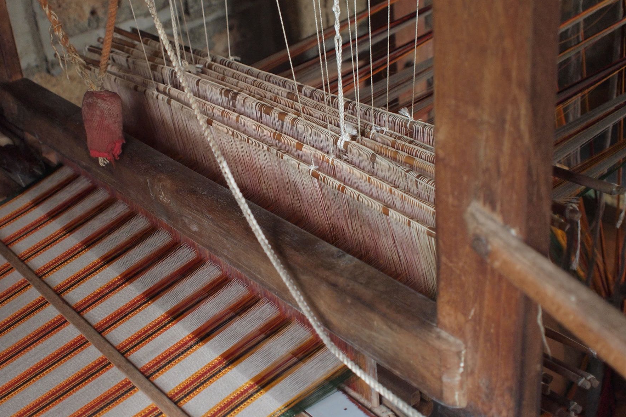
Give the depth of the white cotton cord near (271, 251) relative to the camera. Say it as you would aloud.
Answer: one hundred sixty-one centimetres
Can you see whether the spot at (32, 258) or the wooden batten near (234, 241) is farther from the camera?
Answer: the spot at (32, 258)
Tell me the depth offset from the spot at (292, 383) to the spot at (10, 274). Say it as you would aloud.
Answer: thirty-nine centimetres
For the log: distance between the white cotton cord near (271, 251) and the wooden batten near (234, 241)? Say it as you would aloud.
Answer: thirteen centimetres
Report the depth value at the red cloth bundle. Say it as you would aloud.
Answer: one hundred ninety centimetres
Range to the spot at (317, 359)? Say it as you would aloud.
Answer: one hundred seventy centimetres
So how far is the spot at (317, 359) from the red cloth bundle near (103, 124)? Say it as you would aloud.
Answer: fifty-one centimetres
